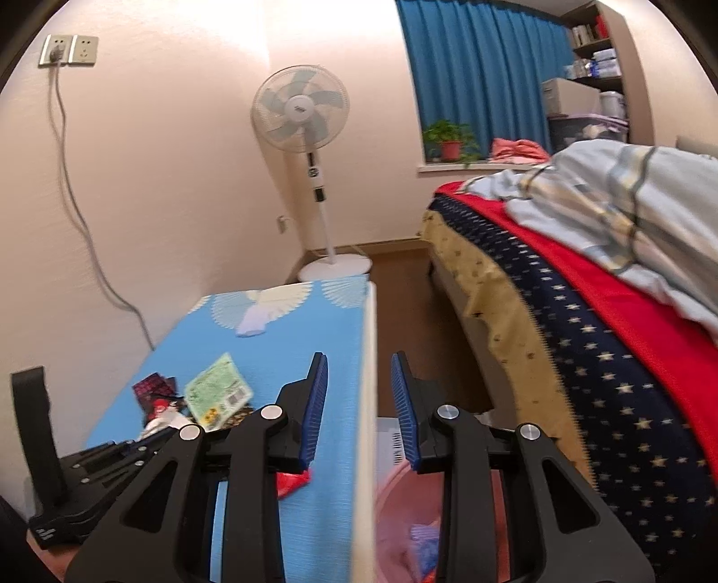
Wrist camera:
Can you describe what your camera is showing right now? Dark gripper jaws are in front of a blue-topped table with a few small items on it, with a white fan behind it, a bed with layered covers on the right and a blue curtain at the back.
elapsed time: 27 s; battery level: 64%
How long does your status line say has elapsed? It says 27 seconds have elapsed.
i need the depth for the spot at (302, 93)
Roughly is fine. 95 centimetres.
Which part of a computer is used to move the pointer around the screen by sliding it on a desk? The mouse
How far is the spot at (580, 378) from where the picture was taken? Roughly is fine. 20 centimetres.
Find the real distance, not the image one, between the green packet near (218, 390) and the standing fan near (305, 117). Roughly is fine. 112 centimetres.
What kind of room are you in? You are in a bedroom.
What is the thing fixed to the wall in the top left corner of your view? It is a pair of electrical sockets, with a cable plugged into one of them.
